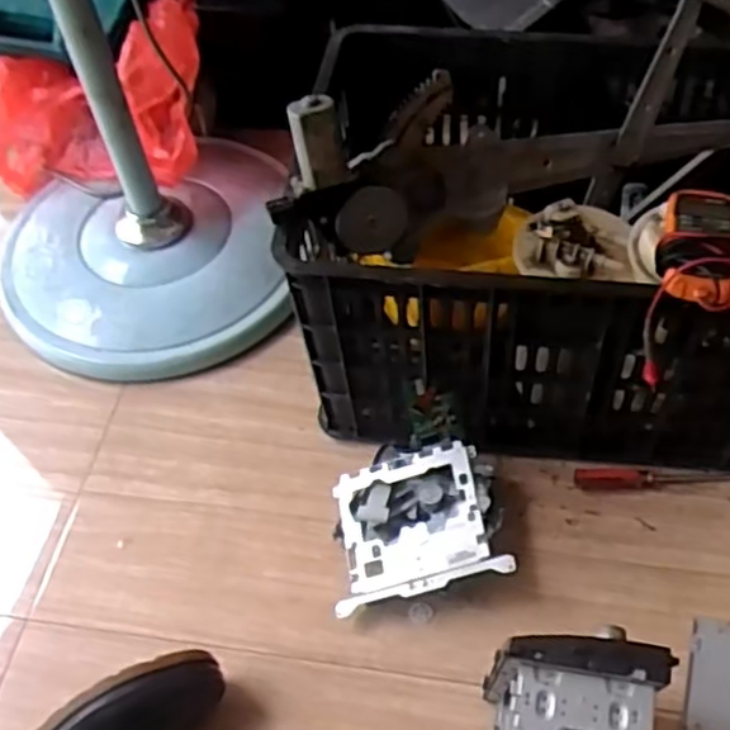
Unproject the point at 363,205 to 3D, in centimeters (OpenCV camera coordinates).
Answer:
(-0.1, -14.0, 75.7)

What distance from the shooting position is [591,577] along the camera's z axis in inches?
32.54

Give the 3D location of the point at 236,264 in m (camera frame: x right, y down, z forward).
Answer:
(-0.162, -0.127, 1.099)

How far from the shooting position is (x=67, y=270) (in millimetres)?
1130

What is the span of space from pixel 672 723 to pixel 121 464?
637mm

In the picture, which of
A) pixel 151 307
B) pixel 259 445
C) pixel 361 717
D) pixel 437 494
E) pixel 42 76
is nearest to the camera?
pixel 361 717

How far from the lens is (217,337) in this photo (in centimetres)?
103.1

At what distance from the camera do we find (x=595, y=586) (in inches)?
32.31

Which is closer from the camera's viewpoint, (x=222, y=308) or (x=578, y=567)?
(x=578, y=567)

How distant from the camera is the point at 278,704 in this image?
0.78 m

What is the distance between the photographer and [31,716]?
788 millimetres

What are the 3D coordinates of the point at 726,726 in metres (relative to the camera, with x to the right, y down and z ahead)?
(0.327, 0.327, 0.727)

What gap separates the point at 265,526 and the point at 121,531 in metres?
0.15

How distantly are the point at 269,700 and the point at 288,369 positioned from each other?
0.39 m

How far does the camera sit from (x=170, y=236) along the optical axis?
1.11 m

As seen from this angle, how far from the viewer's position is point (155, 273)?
3.607ft

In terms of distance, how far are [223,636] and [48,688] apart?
0.16m

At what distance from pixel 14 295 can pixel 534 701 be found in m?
0.85

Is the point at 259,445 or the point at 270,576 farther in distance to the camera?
the point at 259,445

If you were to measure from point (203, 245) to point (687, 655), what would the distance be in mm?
751

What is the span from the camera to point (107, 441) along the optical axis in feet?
3.27

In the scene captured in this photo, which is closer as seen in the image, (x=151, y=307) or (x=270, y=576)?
(x=270, y=576)

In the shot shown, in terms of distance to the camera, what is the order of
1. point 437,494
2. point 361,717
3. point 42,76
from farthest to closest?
point 42,76, point 437,494, point 361,717
